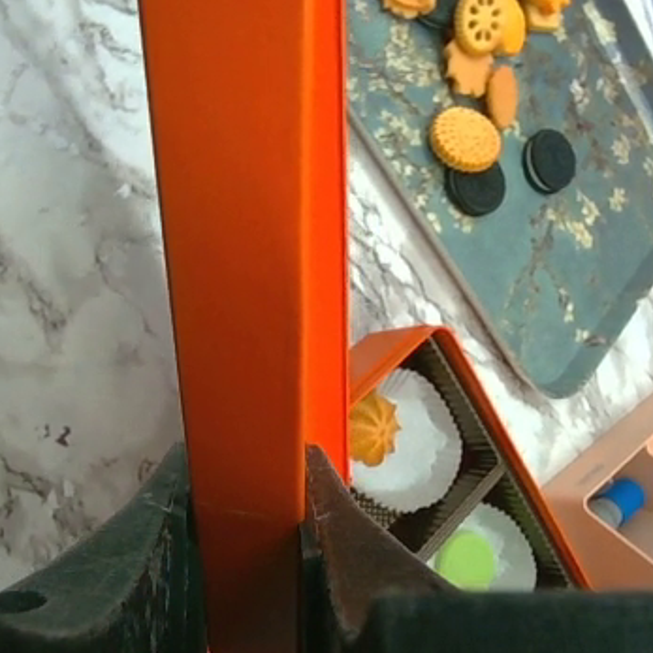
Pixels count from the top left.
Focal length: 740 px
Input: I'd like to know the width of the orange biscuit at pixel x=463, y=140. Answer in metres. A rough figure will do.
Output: 0.05m
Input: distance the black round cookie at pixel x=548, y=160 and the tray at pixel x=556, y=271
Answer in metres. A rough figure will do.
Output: 0.08m
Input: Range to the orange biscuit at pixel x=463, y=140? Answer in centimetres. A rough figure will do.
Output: 49cm
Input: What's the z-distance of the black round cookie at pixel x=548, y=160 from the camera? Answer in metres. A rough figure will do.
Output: 0.54m
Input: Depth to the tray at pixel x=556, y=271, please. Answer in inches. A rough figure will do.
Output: 22in
